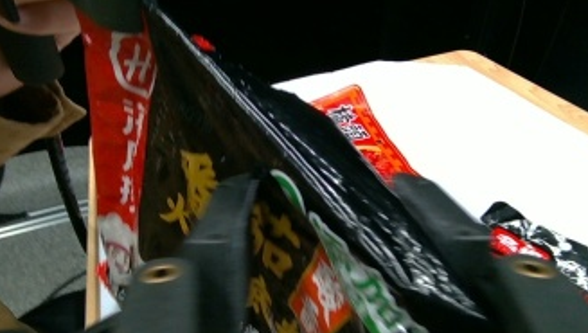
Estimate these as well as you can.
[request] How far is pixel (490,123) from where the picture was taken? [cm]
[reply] About 45.1 cm
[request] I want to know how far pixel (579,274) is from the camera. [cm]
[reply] About 27.7 cm
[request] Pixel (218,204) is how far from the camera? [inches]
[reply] About 3.3 in
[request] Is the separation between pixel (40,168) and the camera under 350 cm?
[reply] Yes
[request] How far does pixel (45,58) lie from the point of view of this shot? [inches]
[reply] About 7.9 in
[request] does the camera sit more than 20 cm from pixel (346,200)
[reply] No
